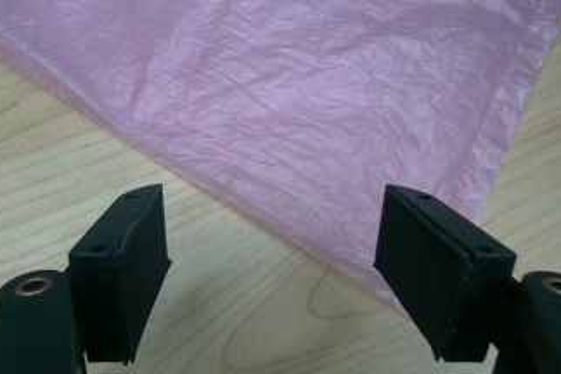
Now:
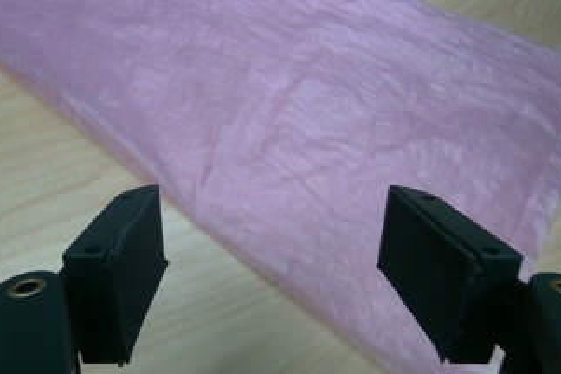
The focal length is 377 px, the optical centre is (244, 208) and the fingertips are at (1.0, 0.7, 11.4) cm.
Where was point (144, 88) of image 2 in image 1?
[68, 8]
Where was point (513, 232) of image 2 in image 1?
[480, 125]
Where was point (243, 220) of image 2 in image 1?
[180, 134]
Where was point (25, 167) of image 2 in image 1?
out of view
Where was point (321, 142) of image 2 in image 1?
[267, 50]
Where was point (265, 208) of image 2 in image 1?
[206, 120]
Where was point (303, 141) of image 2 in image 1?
[247, 49]
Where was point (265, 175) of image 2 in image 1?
[205, 87]
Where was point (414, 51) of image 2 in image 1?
out of view
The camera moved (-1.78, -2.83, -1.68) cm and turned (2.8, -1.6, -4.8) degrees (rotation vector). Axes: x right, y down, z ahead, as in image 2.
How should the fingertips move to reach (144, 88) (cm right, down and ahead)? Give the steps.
Match in image 1: (68, 8)
Lens distortion: small
Without the rotation = (68, 8) rotated by (-2.8, 1.6, 4.8) degrees = (101, 20)
Shift in y = 20 − 88 = -68 px
Pixels from centre = 20 − 208 = -188 px
Depth = (focal length × move down − pixels from centre × move ahead) ÷ shift = (377 × (-2.83) − (-188) × (-1.68)) ÷ (-68) = (-1066.91 − 315.84) ÷ (-68) = -1382.75 ÷ (-68) = 20.3 cm
Right of the camera = (x − centre x) × depth ÷ focal length = (144 − 244) × 20.3 ÷ 377 = -5.4 cm
Down from the camera = (y − centre y) × depth ÷ focal length = (88 − 208) × 20.3 ÷ 377 = -6.5 cm
Offset = (right, down, depth) − fingertips = (-5.4, -6.5, 20.3) − (1.0, 0.7, 11.4) = (-6.4, -7.2, 8.9) cm
Is that point where the fingertips would close? no
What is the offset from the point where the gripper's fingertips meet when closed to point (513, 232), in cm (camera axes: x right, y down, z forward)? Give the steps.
Match in image 1: (480, 125)
Lens distortion: small
Without the rotation = (480, 125) rotated by (-2.8, 1.6, 4.8) degrees = (498, 163)
Shift in y = 163 − 232 = -69 px
Pixels from centre = 163 − 208 = -45 px
Depth = (focal length × move down − pixels from centre × move ahead) ÷ shift = (377 × (-2.83) − (-45) × (-1.68)) ÷ (-69) = (-1066.91 − 75.6) ÷ (-69) = -1142.51 ÷ (-69) = 16.6 cm
Right of the camera = (x − centre x) × depth ÷ focal length = (513 − 244) × 16.6 ÷ 377 = 11.8 cm
Down from the camera = (y − centre y) × depth ÷ focal length = (232 − 208) × 16.6 ÷ 377 = 1.1 cm
Offset = (right, down, depth) − fingertips = (11.8, 1.1, 16.6) − (1.0, 0.7, 11.4) = (10.8, 0.4, 5.2) cm
Is that point where the fingertips would close? no
